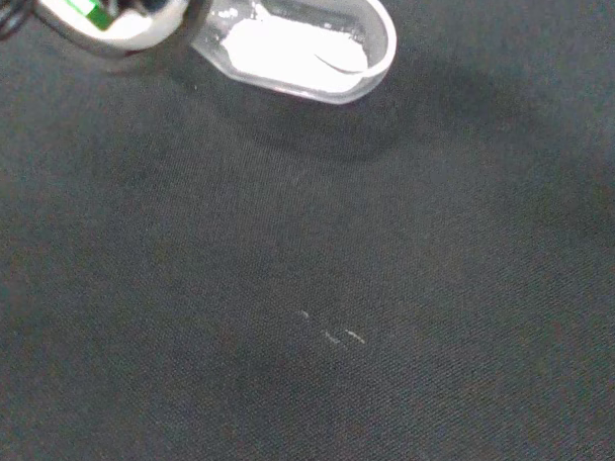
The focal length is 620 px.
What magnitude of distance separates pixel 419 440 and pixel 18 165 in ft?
0.44

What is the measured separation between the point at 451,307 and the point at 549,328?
26 millimetres

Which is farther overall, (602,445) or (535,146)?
(535,146)

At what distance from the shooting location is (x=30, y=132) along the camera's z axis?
185 mm

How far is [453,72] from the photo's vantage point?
0.20 metres

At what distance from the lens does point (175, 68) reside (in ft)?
0.65

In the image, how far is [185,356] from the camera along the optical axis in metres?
0.16

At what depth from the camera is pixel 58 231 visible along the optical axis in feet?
0.57

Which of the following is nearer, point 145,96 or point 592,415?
point 592,415

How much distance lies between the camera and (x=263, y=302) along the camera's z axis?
166 mm

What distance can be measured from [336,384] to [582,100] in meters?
0.12

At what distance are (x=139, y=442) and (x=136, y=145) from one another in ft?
0.28

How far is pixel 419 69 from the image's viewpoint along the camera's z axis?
20.1cm

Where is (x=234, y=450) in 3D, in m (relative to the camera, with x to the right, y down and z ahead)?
(-0.018, 0.053, 0.150)

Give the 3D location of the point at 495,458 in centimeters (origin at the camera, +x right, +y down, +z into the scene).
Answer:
(4.6, 5.6, 15.2)

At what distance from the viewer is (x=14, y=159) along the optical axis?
0.18m

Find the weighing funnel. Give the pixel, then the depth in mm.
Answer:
(308,47), 190 mm
